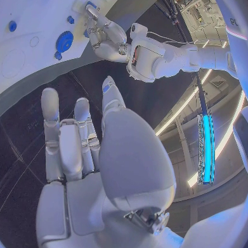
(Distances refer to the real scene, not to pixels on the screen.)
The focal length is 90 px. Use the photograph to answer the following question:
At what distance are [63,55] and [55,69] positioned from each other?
5.7 cm

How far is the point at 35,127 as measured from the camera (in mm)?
446

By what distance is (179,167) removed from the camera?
7.721 feet

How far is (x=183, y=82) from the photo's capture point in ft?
3.698

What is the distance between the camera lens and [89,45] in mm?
313

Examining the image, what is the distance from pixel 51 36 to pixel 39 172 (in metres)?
0.743

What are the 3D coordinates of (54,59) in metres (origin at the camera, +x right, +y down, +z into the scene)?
(-0.220, -0.172, 0.188)

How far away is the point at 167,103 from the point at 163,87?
0.668 feet

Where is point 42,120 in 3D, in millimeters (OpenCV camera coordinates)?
(-680, -15, 506)

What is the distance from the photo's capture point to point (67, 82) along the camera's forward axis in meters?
0.706

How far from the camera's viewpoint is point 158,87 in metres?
1.125

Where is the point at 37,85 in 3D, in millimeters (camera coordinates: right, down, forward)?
(-300, -110, 189)

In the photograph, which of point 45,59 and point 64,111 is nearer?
point 45,59

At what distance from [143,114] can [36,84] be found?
1216mm

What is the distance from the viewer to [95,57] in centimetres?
48.9

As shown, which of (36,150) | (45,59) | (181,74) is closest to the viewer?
(45,59)

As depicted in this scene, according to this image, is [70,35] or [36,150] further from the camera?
[36,150]

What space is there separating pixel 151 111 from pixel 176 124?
1.952 m

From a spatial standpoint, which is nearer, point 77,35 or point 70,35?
point 70,35

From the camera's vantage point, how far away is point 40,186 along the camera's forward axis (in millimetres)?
392

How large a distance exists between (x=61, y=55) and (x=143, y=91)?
41.70 inches

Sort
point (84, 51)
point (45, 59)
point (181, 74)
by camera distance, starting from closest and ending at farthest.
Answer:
1. point (45, 59)
2. point (84, 51)
3. point (181, 74)

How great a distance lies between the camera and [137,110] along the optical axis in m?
1.221
